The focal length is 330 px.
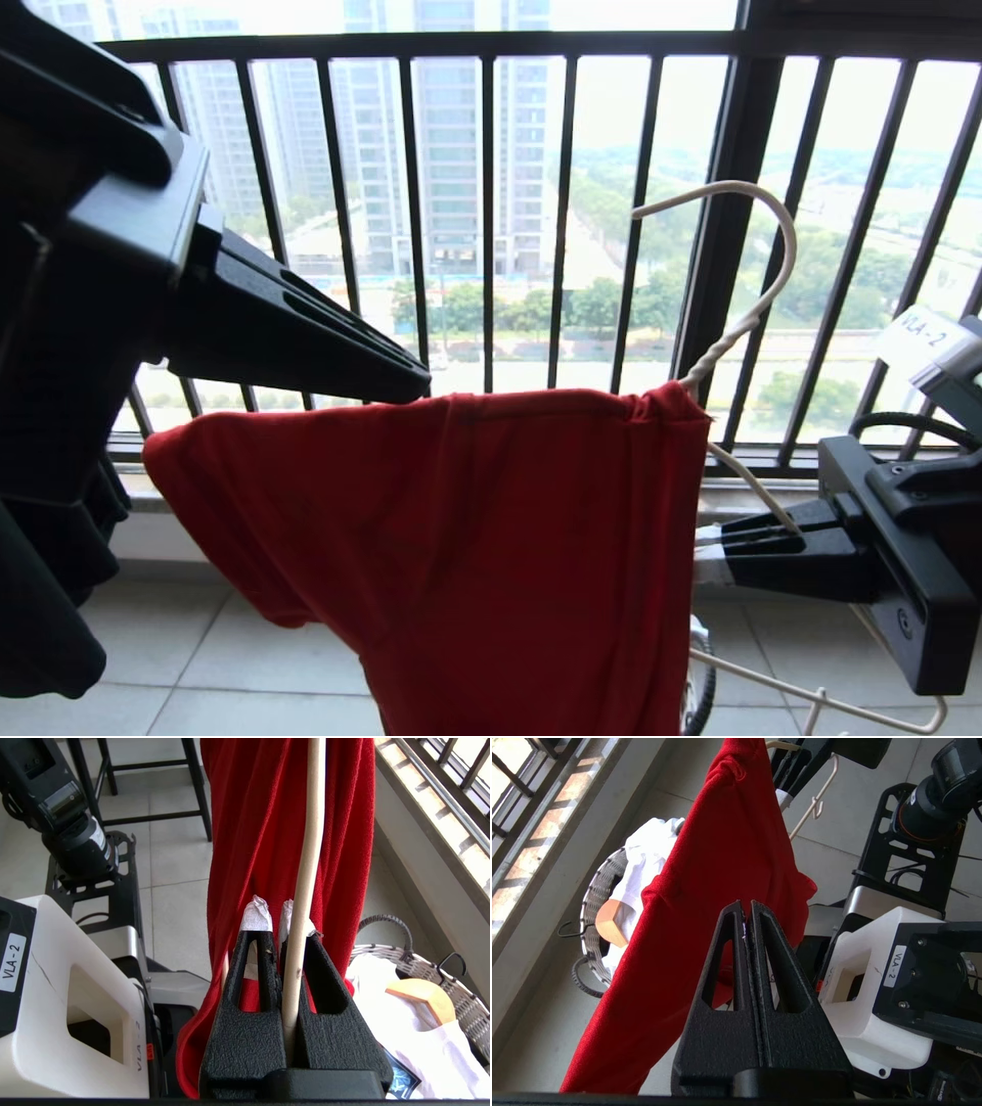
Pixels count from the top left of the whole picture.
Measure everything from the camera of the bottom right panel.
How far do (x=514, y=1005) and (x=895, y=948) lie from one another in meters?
1.099

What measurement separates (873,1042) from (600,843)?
3.437ft

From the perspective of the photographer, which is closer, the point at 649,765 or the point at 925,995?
the point at 925,995

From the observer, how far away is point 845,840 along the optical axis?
115.5cm

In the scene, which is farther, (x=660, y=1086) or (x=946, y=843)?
(x=660, y=1086)

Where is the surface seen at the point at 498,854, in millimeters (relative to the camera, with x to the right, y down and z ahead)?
(-629, -179, 829)

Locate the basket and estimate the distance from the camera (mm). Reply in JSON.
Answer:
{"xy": [593, 896], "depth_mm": 785}

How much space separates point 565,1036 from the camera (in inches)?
39.80

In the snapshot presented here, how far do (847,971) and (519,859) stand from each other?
889mm

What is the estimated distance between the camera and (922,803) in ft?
1.776

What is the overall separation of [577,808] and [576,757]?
161 millimetres

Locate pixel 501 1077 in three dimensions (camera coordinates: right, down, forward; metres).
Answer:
(-0.742, 0.488, 0.982)

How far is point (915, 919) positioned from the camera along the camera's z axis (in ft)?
1.097

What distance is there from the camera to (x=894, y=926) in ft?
1.124

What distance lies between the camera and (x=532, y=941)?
957 millimetres

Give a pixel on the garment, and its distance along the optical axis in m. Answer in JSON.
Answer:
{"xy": [705, 892], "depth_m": 0.184}

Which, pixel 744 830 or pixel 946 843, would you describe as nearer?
pixel 744 830

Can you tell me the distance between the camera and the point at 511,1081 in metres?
0.978

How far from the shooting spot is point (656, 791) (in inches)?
49.76
